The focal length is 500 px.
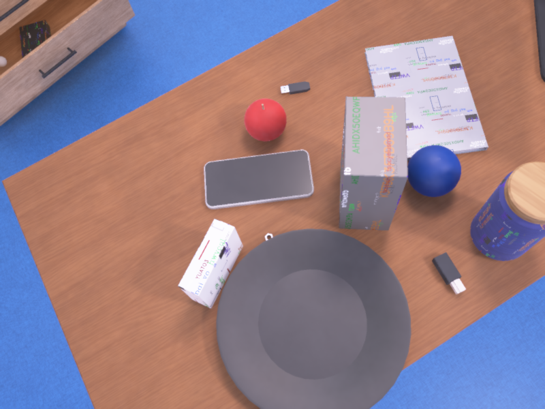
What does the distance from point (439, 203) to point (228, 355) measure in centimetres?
33.4

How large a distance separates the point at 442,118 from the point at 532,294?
3.085 ft

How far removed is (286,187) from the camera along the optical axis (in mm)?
679

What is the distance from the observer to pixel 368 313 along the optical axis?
0.606 m

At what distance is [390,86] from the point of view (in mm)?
727

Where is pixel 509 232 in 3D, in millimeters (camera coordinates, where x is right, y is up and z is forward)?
(258, -31, 544)

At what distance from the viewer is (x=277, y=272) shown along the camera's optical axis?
0.634 metres

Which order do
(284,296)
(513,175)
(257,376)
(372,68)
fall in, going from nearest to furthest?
(513,175)
(257,376)
(284,296)
(372,68)

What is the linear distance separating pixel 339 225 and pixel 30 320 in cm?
122.8

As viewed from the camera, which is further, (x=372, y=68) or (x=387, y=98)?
(x=372, y=68)

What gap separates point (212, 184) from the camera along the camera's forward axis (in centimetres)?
69.1

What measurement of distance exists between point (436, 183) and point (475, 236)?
0.268 feet

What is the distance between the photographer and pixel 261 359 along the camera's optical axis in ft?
1.950

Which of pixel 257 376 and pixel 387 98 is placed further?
pixel 257 376

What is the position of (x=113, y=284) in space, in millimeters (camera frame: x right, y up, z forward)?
(-209, -105, 655)

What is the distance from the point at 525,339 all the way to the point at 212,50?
140.1 cm

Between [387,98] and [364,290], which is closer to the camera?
[387,98]

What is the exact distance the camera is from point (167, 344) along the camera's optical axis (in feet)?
2.028

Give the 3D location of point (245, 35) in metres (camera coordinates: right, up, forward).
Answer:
(-0.101, 0.634, 1.865)

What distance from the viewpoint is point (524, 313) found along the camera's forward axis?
4.549 feet

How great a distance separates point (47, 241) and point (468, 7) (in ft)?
2.368

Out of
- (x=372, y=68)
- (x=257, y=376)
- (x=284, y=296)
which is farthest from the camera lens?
(x=372, y=68)

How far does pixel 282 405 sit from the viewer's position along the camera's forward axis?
0.563 metres
